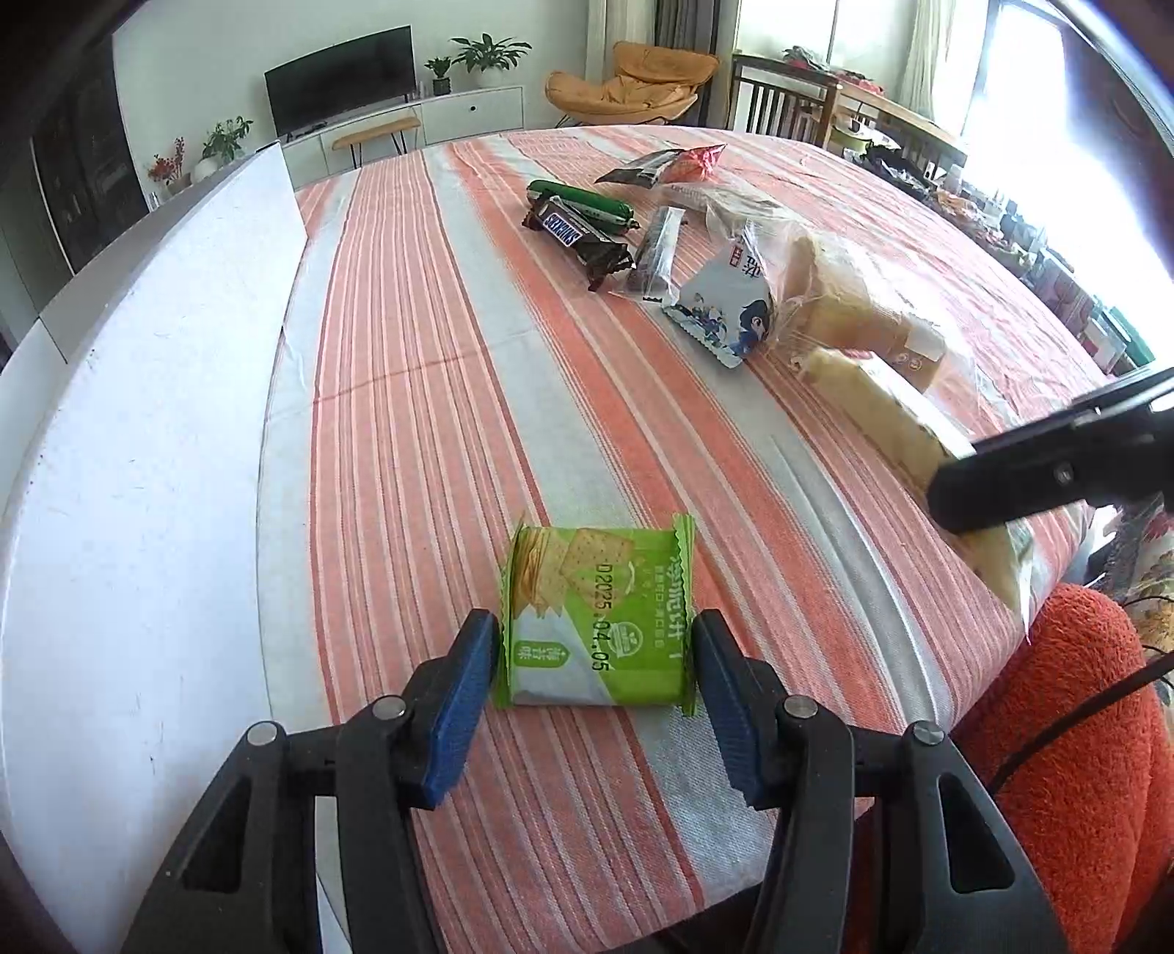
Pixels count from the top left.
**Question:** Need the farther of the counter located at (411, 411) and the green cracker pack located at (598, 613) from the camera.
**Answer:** The counter.

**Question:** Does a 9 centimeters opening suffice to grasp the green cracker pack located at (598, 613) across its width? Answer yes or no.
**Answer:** Yes.

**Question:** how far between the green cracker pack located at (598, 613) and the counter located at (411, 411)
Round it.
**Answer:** 12 centimeters.

